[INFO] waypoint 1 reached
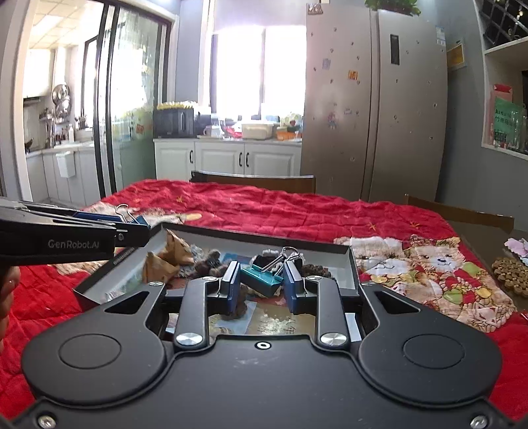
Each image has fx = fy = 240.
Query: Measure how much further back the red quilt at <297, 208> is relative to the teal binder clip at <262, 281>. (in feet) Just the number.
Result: 1.5
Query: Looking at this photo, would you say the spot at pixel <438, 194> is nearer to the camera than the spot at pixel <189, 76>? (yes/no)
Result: yes
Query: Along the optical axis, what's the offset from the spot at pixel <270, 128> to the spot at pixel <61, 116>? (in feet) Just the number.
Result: 2.1
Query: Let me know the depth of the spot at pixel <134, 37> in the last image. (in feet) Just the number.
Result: 5.4
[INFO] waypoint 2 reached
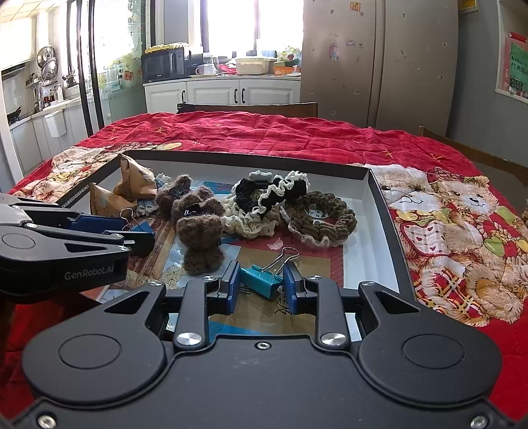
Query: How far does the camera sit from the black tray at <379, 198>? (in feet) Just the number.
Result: 0.7
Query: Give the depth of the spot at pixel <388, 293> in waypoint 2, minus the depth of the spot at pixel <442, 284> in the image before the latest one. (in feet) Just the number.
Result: -0.7
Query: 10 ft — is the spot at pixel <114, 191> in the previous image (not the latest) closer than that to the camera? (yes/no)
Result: yes
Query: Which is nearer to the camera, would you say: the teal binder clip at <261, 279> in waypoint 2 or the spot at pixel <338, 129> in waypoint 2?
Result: teal binder clip at <261, 279> in waypoint 2
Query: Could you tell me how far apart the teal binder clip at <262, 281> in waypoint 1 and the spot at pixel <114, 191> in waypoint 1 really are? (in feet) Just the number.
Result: 6.8
